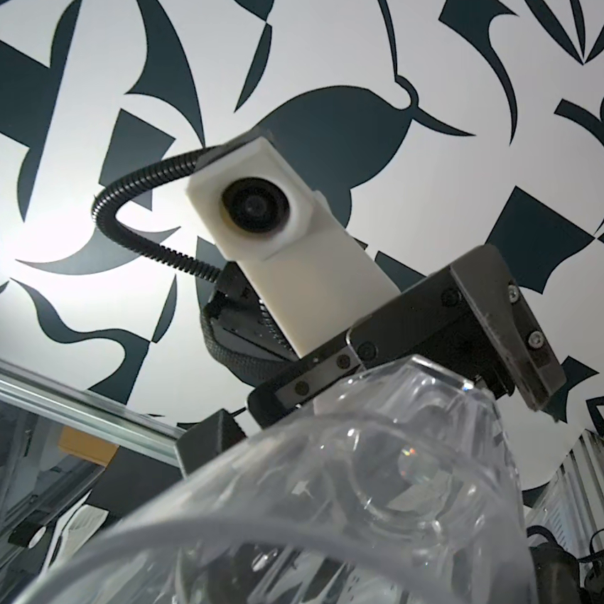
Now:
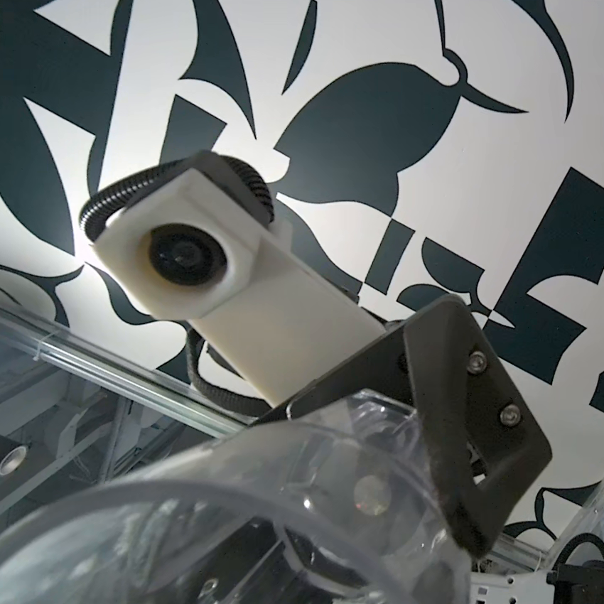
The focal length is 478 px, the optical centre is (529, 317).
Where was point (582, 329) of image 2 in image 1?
hidden
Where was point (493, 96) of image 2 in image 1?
[442, 120]
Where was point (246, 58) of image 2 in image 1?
[197, 76]
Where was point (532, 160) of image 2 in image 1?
[479, 179]
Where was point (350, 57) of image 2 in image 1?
[304, 80]
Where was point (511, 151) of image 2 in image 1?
[459, 171]
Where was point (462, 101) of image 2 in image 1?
[414, 123]
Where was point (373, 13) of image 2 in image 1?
[327, 39]
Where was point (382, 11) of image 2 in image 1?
[336, 38]
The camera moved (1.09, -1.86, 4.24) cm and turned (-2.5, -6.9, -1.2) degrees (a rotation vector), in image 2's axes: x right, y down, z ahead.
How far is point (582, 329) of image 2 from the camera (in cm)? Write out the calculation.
Match in image 1: hidden, so can't triangulate
Depth ~ 68.1 cm
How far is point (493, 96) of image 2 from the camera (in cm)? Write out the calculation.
Match in image 1: (442, 120)
Lens distortion: small, but non-square pixels can throw off triangulation
Depth ~ 56.5 cm
